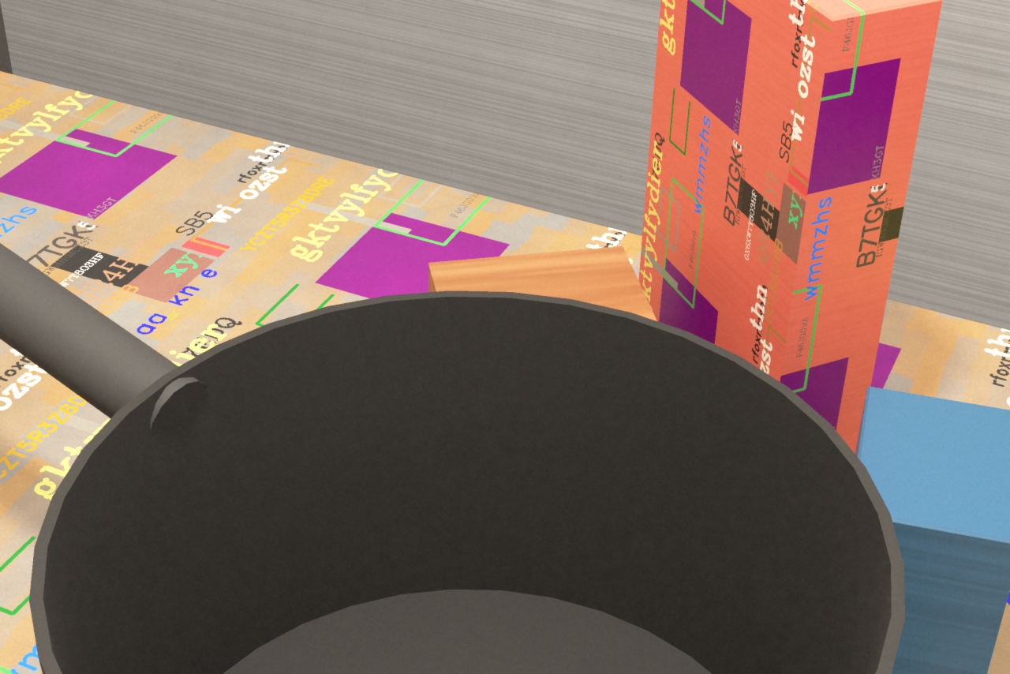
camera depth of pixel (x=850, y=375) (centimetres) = 54.1
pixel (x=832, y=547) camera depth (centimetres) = 41.9
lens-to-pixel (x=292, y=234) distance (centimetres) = 70.0
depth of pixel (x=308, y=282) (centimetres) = 67.0
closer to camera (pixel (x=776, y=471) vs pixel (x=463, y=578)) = pixel (x=776, y=471)
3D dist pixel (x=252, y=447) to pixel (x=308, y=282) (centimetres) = 21.7
